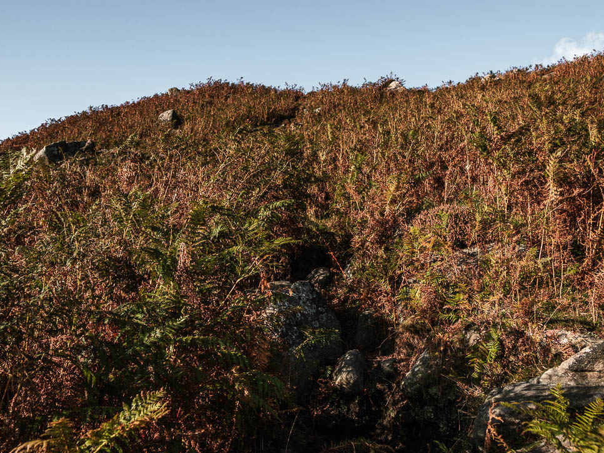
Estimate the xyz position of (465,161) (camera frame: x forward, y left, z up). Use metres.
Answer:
(5.63, -2.11, 0.84)

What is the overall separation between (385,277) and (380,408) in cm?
121

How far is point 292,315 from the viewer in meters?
3.71

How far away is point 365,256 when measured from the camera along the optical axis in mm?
4446

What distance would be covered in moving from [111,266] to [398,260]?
2483mm

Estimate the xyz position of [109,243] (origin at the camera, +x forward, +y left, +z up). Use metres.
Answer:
(2.80, 1.25, -0.11)

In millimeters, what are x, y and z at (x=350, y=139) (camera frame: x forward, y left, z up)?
(7338, -821, 1464)

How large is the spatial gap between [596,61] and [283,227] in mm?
10513

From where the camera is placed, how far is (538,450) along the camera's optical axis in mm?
2244

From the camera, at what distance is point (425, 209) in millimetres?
4875

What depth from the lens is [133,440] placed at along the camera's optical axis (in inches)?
82.7

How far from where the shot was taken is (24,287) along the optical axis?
209 cm

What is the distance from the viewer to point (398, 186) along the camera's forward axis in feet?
15.8

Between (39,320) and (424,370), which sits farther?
(424,370)

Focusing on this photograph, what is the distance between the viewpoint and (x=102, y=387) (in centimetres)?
215

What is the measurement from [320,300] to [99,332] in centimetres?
213

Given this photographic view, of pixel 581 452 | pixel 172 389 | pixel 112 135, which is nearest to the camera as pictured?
pixel 581 452

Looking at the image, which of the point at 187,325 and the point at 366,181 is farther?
the point at 366,181

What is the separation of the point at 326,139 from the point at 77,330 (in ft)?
21.0

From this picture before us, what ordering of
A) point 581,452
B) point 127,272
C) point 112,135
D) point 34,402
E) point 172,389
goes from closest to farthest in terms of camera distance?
point 581,452 < point 34,402 < point 172,389 < point 127,272 < point 112,135

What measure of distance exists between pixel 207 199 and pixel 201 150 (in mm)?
2075

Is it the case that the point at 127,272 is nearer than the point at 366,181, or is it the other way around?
the point at 127,272

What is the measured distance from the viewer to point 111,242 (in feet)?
9.24
